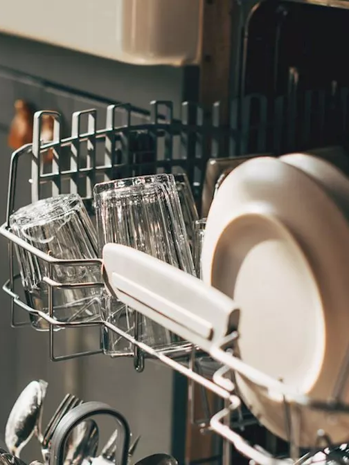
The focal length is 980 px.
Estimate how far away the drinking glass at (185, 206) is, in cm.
82.4
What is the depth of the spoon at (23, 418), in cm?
92.2
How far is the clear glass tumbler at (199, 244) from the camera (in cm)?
79.2
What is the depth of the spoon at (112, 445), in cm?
91.8
